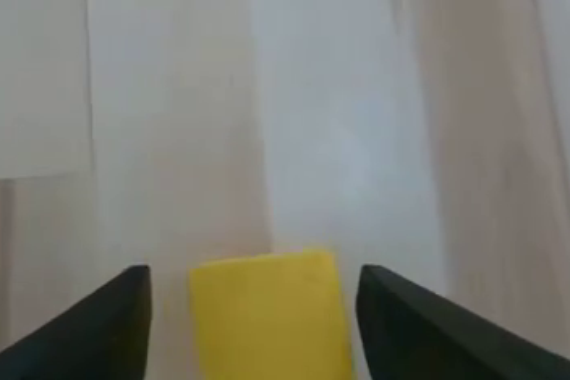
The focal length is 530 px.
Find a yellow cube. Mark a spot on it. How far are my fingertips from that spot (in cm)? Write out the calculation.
Where the fingertips would meet: pixel (258, 291), depth: about 10.9 cm
Yellow cube: pixel (272, 330), depth: about 10.6 cm
Forward = object depth - fingertip depth = 10.6 - 10.9 = -0.3 cm
Right of the fingertips: about 0.3 cm
Down from the fingertips: about 0.7 cm
Total distance = sqrt(forward^2 + right^2 + down^2) = sqrt((-0.3)^2 + 0.3^2 + 0.7^2) = 0.8 cm
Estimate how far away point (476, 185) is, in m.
0.137
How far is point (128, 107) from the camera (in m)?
0.143
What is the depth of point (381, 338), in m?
0.093
